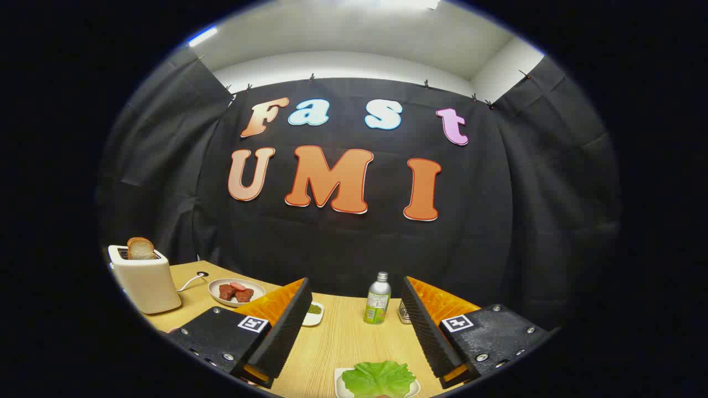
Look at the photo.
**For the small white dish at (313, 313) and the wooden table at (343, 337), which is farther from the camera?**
The small white dish

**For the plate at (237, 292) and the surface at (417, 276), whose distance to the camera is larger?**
The surface at (417, 276)

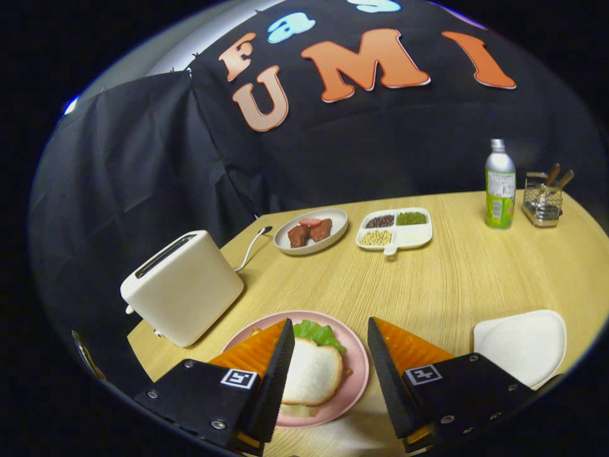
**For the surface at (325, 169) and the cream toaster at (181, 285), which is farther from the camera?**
The surface at (325, 169)

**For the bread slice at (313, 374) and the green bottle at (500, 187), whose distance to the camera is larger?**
The green bottle

